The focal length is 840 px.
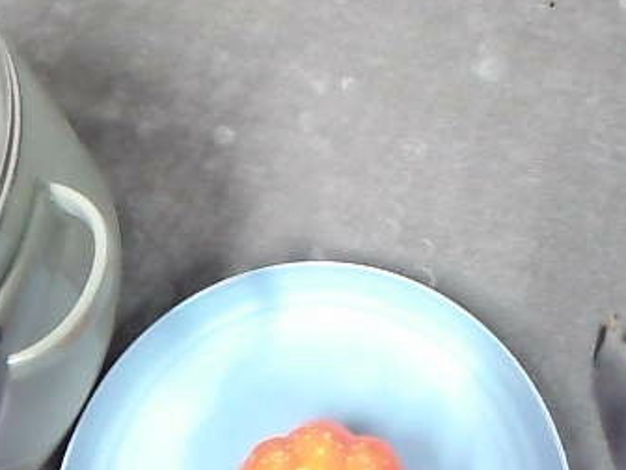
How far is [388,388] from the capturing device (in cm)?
36.6

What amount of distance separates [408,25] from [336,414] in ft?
0.728

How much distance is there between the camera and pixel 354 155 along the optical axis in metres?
0.426

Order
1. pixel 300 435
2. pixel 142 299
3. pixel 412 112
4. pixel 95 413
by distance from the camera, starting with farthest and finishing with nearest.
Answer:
1. pixel 412 112
2. pixel 142 299
3. pixel 95 413
4. pixel 300 435

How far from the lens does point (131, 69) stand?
18.40 inches

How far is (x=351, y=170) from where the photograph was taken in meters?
0.423

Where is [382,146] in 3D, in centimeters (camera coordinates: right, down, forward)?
(3.6, -4.5, 42.7)

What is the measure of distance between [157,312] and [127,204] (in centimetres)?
6.3

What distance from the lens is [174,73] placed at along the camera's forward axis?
46.3cm

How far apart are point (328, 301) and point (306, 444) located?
0.086 m

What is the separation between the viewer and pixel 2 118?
28.9 cm

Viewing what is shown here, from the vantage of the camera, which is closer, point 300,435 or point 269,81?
point 300,435

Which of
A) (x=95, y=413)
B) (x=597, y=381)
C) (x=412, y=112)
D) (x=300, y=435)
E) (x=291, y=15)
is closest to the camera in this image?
(x=597, y=381)

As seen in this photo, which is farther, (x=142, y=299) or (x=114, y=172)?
(x=114, y=172)

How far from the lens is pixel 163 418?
14.42 inches

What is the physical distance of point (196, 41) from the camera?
0.473 metres

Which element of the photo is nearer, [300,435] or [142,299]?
[300,435]

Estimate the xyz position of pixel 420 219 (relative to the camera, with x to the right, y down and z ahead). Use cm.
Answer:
(5.2, -0.8, 40.6)

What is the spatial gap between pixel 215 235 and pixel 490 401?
0.151 meters

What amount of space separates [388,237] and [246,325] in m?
0.081

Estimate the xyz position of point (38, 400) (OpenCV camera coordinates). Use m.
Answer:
(-0.100, 0.060, 0.309)

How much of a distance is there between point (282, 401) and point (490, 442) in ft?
0.291

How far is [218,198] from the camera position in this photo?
0.422 metres
